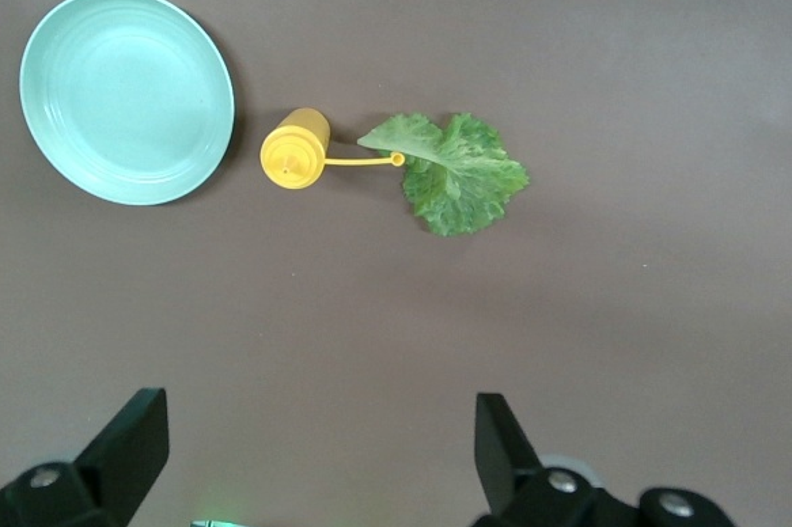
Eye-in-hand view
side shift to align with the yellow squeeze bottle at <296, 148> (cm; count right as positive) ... -3.3
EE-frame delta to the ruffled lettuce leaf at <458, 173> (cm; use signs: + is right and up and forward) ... 11.0, 5.7, 35.9
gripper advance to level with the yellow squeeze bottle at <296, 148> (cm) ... 22.3
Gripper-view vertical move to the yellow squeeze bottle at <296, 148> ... up
